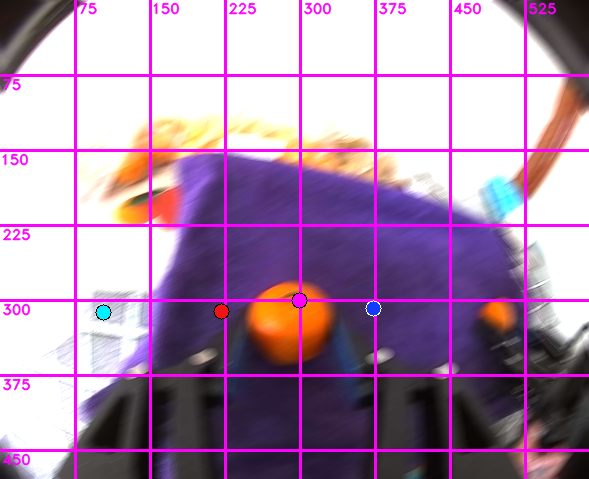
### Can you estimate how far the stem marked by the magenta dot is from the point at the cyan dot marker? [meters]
0.131 metres

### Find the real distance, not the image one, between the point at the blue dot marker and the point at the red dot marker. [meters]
0.102 metres

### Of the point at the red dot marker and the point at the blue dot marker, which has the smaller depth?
The point at the red dot marker

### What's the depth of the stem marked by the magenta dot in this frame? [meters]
0.107 metres

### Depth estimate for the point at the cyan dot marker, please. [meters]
0.109 metres

